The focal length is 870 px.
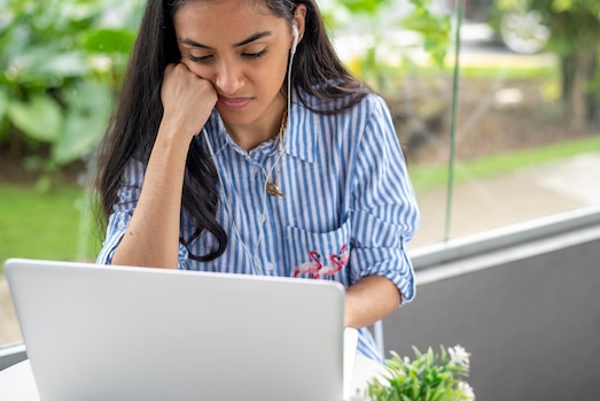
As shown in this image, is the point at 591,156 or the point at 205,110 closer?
the point at 205,110

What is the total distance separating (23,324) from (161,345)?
182 mm

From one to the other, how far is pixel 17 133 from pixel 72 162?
0.75 ft

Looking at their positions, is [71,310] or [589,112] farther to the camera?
[589,112]

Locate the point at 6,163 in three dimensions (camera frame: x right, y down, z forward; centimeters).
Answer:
(-98, -12, 291)

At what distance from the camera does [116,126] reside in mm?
1586

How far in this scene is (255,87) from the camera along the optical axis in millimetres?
1467

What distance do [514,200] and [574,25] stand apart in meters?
0.91

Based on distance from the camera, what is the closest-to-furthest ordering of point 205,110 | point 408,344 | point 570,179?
point 205,110 < point 408,344 < point 570,179

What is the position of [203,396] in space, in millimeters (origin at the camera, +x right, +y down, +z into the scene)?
(-125, 254, 1131)

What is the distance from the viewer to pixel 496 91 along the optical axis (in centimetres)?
386

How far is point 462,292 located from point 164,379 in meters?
1.23

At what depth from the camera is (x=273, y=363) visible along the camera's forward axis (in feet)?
3.50

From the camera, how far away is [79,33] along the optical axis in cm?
292

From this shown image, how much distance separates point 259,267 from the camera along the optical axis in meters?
1.60

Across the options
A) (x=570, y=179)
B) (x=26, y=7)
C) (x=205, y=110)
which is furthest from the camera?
(x=570, y=179)

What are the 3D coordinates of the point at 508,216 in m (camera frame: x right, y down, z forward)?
(0.77, 0.06, 3.19)

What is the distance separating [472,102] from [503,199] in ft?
1.35

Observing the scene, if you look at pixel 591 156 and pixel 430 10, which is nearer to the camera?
pixel 430 10

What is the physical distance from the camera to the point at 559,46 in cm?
392

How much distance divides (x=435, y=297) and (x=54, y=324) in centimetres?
123

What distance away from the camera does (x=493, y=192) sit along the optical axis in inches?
138

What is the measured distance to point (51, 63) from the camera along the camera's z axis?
9.59 feet
